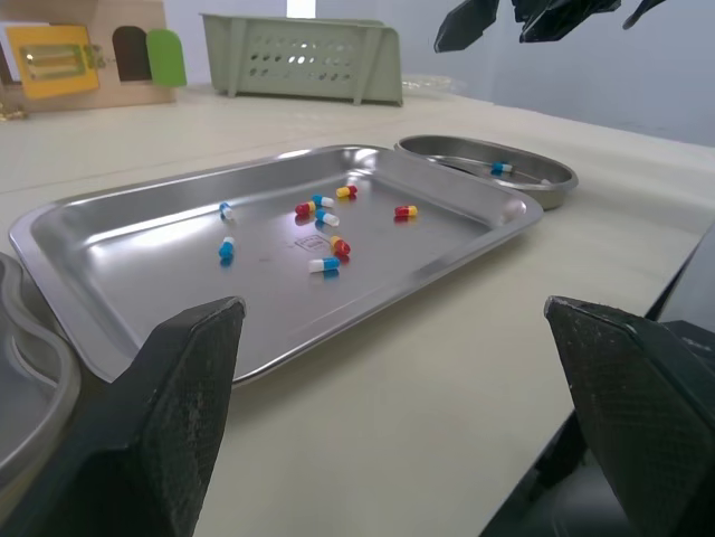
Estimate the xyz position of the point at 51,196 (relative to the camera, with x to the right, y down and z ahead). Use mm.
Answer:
(-238, -56, 336)

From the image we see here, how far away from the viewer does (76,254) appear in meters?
0.261

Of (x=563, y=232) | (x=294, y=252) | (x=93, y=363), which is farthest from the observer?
(x=563, y=232)

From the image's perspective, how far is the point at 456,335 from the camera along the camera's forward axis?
8.61 inches

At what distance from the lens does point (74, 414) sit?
0.477ft

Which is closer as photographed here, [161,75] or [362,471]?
[362,471]

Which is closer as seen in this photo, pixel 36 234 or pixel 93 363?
pixel 93 363

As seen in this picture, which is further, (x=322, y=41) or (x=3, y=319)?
(x=322, y=41)

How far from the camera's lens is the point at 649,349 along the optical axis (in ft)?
0.227

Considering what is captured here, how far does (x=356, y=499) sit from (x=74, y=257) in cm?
21.9

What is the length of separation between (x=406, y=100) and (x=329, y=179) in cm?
44.6

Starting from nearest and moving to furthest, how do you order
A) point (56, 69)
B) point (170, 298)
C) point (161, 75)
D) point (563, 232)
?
point (170, 298)
point (563, 232)
point (56, 69)
point (161, 75)

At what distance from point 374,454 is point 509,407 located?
0.062m

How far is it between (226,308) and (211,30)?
690 millimetres

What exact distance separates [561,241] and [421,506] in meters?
0.234

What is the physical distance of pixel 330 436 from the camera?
16.3 centimetres

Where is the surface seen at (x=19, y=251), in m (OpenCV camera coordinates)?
(-0.169, -0.009, 0.216)

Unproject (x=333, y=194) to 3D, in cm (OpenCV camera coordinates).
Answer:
(-2.2, -6.2, 37.0)

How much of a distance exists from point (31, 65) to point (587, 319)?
622mm

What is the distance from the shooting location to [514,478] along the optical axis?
0.504 feet

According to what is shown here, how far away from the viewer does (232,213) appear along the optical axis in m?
0.325

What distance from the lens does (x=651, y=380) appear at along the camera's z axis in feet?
0.219

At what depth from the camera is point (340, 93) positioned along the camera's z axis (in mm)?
704
